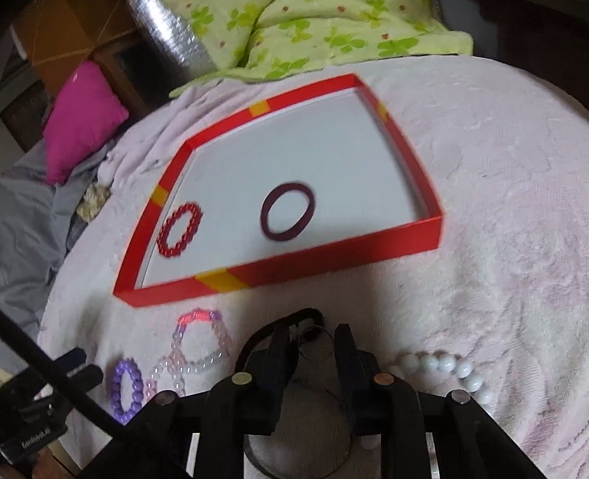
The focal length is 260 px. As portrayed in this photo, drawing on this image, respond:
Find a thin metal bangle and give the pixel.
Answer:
(296,470)

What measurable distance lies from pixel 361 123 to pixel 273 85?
1.144 feet

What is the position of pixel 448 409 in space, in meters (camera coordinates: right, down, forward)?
(0.047, 0.051, 0.054)

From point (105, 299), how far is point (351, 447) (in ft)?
1.006

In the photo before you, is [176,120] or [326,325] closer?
[326,325]

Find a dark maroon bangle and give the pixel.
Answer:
(289, 211)

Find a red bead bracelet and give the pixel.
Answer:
(179, 235)

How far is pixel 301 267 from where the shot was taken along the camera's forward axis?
14.6 cm

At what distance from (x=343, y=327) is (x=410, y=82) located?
356mm

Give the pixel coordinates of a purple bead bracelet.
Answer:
[127, 389]

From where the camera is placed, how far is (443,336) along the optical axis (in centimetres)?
10.5

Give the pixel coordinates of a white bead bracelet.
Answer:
[450,366]

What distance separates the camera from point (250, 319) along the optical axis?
6.06 inches

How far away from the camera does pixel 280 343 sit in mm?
101

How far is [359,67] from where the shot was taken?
15.71 inches

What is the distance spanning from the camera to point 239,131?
331 mm

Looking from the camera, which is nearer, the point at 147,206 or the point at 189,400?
the point at 189,400

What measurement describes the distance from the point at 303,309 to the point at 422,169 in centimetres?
11.2

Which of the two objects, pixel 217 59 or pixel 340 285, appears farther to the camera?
pixel 217 59

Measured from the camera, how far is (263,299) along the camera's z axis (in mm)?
159

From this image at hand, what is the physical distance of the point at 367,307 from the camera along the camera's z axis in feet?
0.429

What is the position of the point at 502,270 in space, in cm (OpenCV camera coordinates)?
(12.0, 1.5, 11.1)

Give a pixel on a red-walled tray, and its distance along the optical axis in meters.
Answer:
(287, 275), 0.152 meters
